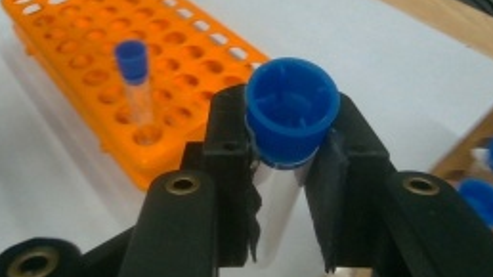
How far is the blue cap located at (291, 92) from where the picture was taken? A rough figure will do. Answer in a sentence. The blue cap located at (291, 92) has a depth from the camera of 86 millimetres.
How far is the blue-capped test tube located at (130, 50) from where the picture was taken? A rough figure will do. Answer in a sentence. The blue-capped test tube located at (130, 50) has a depth from the camera of 205 millimetres.
How far is the orange rack located at (100, 4) from where the picture was taken? A rough figure will do. Answer in a sentence. The orange rack located at (100, 4) has a depth from the camera of 353 millimetres.
Looking at the blue cap located at (291, 92), how wide is it? A rough figure will do. Answer in a sentence. To grasp the blue cap located at (291, 92), the gripper must open about 17 millimetres.
Measure the orange rack located at (100, 4) to the blue-capped test tube located at (130, 50), straight line. A rough figure will do. Reply in plain English. Straight-line distance, the orange rack located at (100, 4) to the blue-capped test tube located at (130, 50): 171 millimetres.
